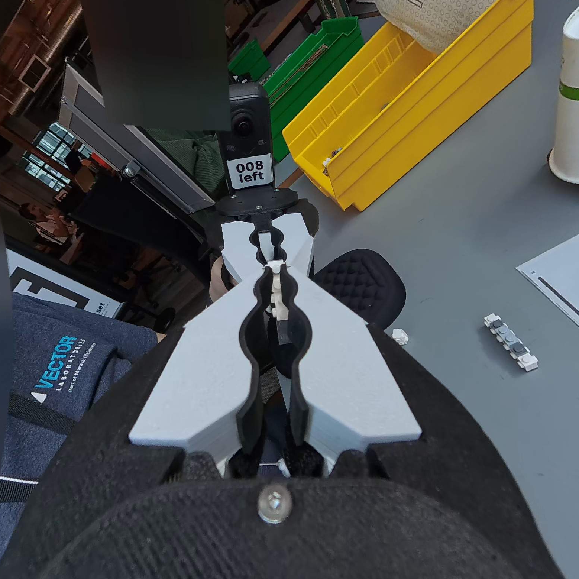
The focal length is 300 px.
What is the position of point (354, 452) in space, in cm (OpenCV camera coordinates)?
(1.3, 3.3, 6.0)

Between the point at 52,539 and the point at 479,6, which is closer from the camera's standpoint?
the point at 52,539

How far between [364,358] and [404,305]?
0.862 feet

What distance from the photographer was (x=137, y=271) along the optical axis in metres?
2.787

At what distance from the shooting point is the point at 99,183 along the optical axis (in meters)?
1.205

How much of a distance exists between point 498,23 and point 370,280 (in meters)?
0.311

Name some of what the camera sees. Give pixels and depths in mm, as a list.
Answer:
- grey-and-white plate strip (510, 342): 231 mm

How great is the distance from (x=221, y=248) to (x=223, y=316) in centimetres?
11.5

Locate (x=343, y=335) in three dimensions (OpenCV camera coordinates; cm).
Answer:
(1.7, 1.5, 9.2)

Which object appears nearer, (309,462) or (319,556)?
(319,556)

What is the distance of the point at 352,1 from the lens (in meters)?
1.009

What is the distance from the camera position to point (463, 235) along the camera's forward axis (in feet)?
1.071

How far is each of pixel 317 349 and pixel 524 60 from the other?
1.640ft

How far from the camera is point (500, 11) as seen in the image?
334 mm

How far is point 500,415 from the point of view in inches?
8.96

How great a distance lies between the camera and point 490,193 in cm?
33.1

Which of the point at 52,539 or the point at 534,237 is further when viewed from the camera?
the point at 534,237

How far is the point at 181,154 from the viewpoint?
0.785m
